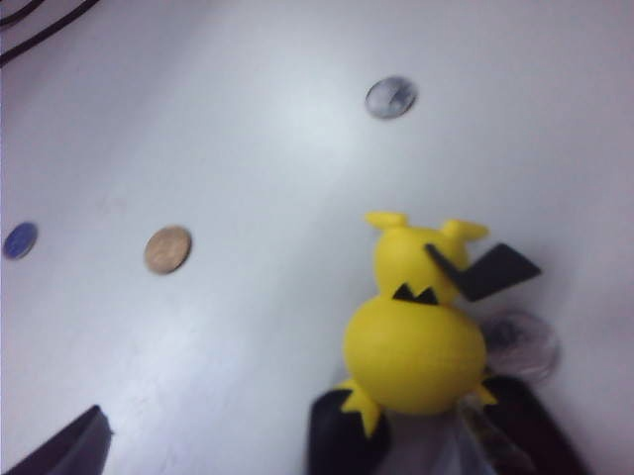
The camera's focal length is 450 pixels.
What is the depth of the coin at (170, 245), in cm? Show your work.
Actual size ≈ 2.0 cm
Opposite edges: (149, 267), (186, 230)
Apparent size = √((186 - 149)² + (267 - 230)²) = 52 px
Depth = focal length · actual size / apparent size = 450 · 2.0 / 52 = 17.3 cm
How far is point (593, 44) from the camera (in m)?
0.148
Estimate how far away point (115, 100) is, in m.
0.231
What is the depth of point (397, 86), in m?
0.170
